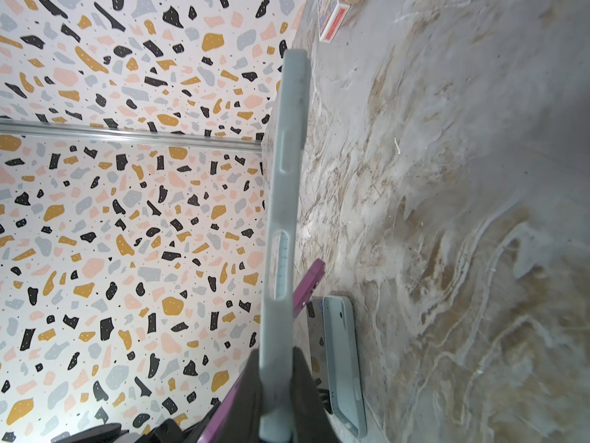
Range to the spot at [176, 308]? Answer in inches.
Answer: Its depth is about 30 inches.
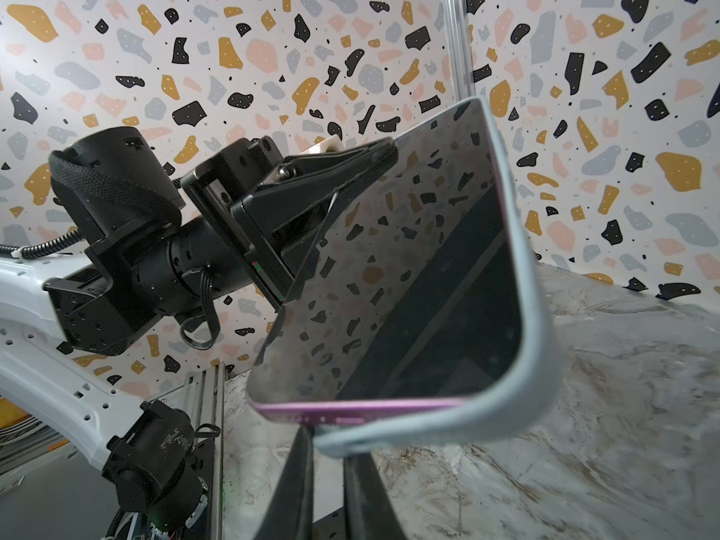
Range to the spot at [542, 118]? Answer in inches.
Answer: Its depth is about 24 inches.
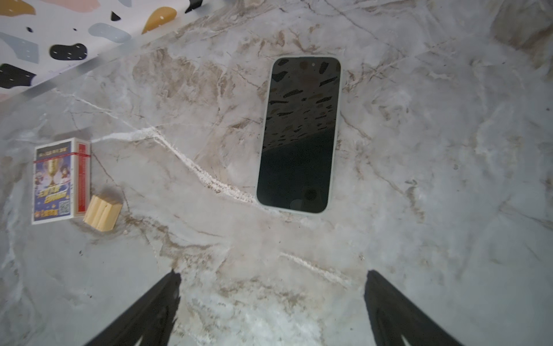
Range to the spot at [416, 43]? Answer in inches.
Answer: Its depth is about 8 inches.
